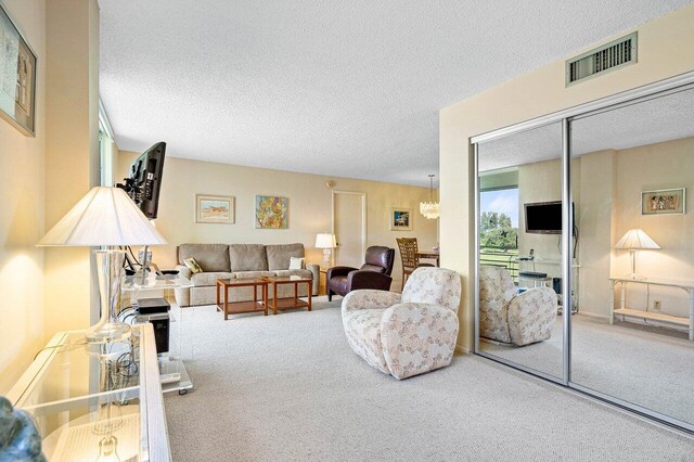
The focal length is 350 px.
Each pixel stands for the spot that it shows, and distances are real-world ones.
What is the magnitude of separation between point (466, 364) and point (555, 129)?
6.61 ft

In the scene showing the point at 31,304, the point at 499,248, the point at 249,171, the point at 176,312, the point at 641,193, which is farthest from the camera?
the point at 249,171

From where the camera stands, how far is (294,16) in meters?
2.05

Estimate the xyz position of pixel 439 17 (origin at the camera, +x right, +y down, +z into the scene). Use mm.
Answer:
(546, -1254, 2043)

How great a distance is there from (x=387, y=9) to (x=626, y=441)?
8.91 feet

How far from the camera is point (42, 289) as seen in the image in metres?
1.60

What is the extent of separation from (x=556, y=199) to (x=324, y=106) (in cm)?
224

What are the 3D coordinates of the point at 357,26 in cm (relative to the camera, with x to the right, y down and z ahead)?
(6, -126, 214)

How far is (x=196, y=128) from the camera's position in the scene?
4.20 meters

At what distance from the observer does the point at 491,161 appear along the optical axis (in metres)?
3.18

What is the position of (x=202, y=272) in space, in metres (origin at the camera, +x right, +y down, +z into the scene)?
(-2.27, 0.66, 5.45)

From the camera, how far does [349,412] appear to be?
2178mm

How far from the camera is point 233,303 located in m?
5.09

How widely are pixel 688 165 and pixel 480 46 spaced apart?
146 centimetres

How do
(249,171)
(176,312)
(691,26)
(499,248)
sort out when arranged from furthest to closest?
(249,171)
(176,312)
(499,248)
(691,26)

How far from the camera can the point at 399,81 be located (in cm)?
289

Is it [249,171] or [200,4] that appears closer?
[200,4]

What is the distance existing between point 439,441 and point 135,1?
2941mm

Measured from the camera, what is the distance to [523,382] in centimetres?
262

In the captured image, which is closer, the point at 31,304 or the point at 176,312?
the point at 31,304

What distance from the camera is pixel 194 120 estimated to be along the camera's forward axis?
3912 mm

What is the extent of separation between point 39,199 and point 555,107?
3.17 meters

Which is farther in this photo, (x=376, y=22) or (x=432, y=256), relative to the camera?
(x=432, y=256)
